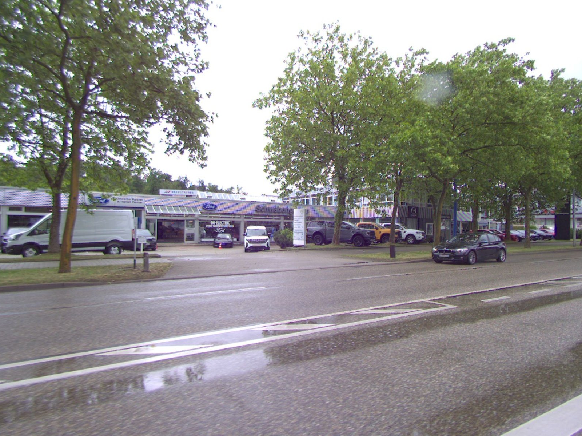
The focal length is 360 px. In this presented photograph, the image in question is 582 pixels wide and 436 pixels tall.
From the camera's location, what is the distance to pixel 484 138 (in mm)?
20447

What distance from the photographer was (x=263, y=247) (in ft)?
75.2

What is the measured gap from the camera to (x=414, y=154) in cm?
1787

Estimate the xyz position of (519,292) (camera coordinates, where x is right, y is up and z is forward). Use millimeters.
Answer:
(5132, -1609, 8357)

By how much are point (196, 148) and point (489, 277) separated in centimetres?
994

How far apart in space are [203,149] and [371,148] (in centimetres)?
1093

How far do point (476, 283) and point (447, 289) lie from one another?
1503mm

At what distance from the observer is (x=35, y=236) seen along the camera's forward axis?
656 inches

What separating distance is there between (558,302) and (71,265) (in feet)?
44.9

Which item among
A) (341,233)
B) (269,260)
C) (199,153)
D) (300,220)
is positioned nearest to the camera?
(199,153)

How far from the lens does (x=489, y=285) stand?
9343 mm

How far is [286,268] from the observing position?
13.0 m

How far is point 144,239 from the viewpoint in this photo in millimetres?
17358

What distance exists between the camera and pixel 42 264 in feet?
39.4

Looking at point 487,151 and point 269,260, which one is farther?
point 487,151

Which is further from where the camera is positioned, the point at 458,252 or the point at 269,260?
the point at 458,252

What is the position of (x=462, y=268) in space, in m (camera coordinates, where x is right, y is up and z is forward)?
(6.18, -1.76, 13.29)

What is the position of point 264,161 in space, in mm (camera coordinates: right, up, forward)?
(-1944, 3961, 25845)

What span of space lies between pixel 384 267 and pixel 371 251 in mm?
6985

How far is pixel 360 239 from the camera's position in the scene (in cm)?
2653

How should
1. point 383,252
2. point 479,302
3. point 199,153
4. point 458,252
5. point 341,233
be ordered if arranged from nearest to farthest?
point 479,302, point 199,153, point 458,252, point 383,252, point 341,233

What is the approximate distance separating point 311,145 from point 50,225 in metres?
16.4

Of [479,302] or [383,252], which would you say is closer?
[479,302]
